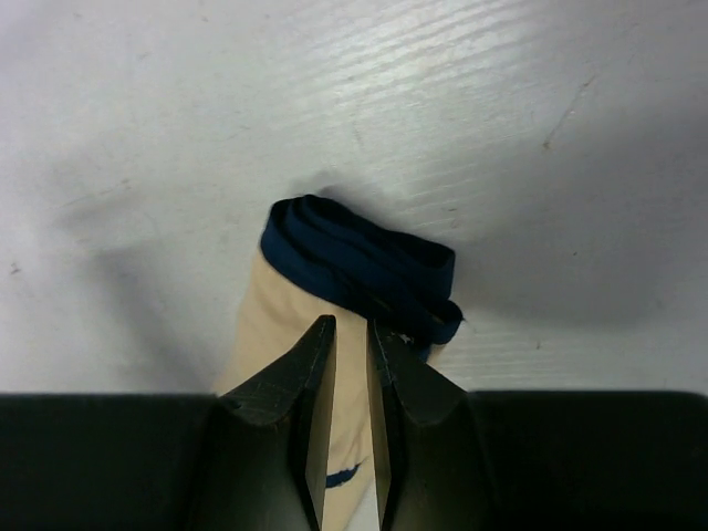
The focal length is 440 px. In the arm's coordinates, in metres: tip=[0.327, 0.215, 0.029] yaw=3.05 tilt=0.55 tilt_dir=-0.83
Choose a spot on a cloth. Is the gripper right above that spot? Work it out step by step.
Cloth: at (323, 260)
Going straight down, the gripper lands at: (369, 285)
Offset right in the picture ≈ -0.009 m
Offset up in the picture ≈ 0.019 m
Picture right, in the arm's axes = (cos(yaw), sin(yaw)) = (cos(3.05), sin(3.05)) = (-0.996, 0.091)
Picture up, in the arm's axes = (-sin(yaw), cos(yaw)) = (-0.091, -0.996)
Move = offset right * picture right + offset up * picture up = -0.009 * (-0.996, 0.091) + 0.019 * (-0.091, -0.996) = (0.007, -0.020) m
Goal = tip + move = (0.327, 0.215) + (0.007, -0.020) = (0.334, 0.195) m
Distance to move = sqrt(0.007^2 + (-0.020)^2) = 0.021 m
Lined up (within 0.02 m)? 0.021 >= 0.02, so no
